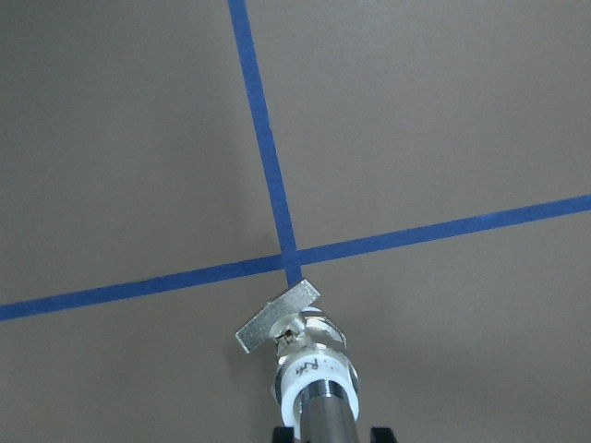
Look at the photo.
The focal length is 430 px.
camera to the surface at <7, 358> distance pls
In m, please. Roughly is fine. Approximately 0.28 meters.
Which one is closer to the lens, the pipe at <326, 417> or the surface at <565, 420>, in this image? The pipe at <326, 417> is in front.
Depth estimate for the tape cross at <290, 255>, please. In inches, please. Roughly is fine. It's roughly 11 inches from the lens.
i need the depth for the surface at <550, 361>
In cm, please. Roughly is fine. The surface at <550, 361> sits about 29 centimeters away.
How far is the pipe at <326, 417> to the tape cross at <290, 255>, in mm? Straight line: 123 millimeters.
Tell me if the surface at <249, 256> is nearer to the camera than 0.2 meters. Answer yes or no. no
